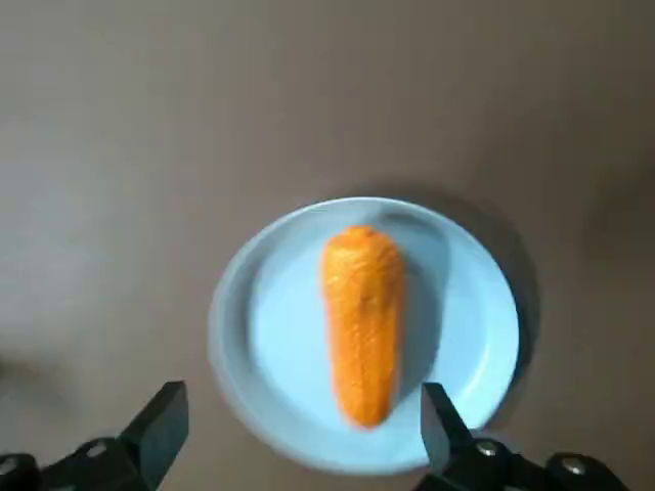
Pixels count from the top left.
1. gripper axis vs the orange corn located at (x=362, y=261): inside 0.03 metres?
no
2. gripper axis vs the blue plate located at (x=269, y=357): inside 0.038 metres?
no
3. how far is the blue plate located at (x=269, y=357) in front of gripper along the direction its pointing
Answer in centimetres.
approximately 11.9 centimetres
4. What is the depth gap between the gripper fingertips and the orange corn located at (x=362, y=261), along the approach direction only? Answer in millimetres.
approximately 57 millimetres
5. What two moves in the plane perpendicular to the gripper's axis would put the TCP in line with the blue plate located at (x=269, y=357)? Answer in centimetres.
left by 3.4 centimetres, then down by 3.7 centimetres
